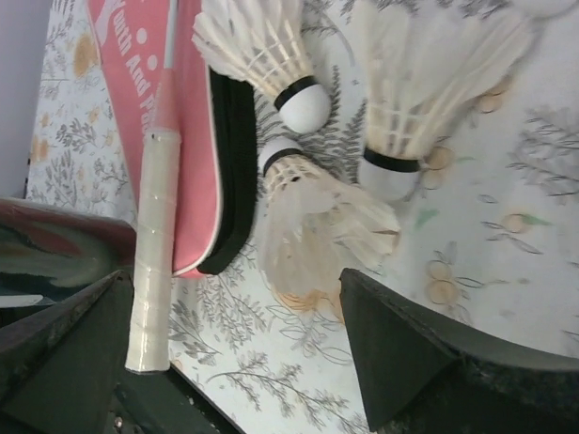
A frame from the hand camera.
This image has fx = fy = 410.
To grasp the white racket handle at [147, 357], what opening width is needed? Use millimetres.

~25 millimetres

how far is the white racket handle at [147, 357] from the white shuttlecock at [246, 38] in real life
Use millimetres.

~203 millimetres

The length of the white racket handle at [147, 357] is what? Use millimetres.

~161 millimetres

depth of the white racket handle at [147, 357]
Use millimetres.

~269 millimetres

